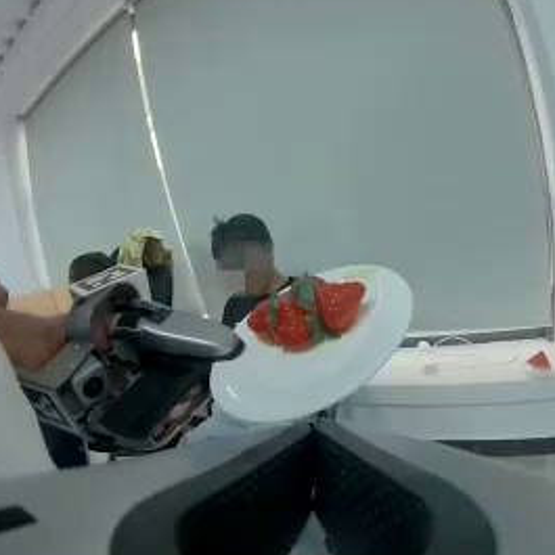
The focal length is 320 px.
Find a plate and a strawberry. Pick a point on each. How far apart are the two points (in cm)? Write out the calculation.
Plate: pixel (267, 386), depth ≈ 19.6 cm
Strawberry: pixel (336, 300), depth ≈ 21.2 cm
Gap across the image ≈ 7.1 cm
Depth gap = 21.2 - 19.6 = 1.6 cm
Total distance = √(gap across the image² + depth gap²) = √(7.1² + 1.6²) = 7.3 cm
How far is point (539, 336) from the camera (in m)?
1.057
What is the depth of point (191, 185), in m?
1.459
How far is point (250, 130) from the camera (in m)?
1.259
